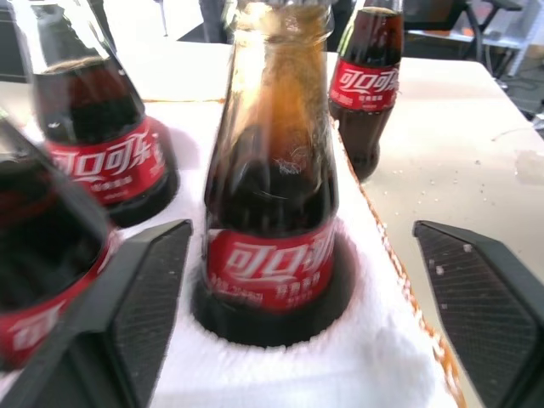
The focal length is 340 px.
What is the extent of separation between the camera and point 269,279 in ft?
0.359

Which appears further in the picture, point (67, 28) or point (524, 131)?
point (524, 131)

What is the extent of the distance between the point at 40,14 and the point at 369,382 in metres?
0.176

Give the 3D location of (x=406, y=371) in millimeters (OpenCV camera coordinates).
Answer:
(43, 53, 106)

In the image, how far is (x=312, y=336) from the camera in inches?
4.51

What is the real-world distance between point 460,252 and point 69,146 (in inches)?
6.30

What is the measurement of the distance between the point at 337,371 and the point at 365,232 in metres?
0.060

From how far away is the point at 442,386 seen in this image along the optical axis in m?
0.100

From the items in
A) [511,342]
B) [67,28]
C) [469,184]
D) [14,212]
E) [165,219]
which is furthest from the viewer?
[469,184]

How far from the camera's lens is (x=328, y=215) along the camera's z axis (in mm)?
110

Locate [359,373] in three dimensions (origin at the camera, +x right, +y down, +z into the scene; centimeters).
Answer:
(2.8, 5.4, 10.6)

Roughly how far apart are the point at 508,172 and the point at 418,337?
316 mm

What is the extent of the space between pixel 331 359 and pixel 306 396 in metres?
0.014

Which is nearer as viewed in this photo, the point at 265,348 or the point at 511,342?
the point at 511,342

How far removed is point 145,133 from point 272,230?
0.104 metres

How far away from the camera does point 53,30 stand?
131mm

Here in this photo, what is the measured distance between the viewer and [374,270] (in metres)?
0.132

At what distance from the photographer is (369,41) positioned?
9.56 inches

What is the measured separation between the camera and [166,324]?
80 mm

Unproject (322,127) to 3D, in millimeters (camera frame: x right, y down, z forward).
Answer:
(14, -21, 93)

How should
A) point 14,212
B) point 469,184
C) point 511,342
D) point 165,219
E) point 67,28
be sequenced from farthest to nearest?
point 469,184, point 165,219, point 67,28, point 14,212, point 511,342

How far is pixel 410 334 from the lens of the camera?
0.367 feet

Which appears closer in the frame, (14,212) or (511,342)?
(511,342)
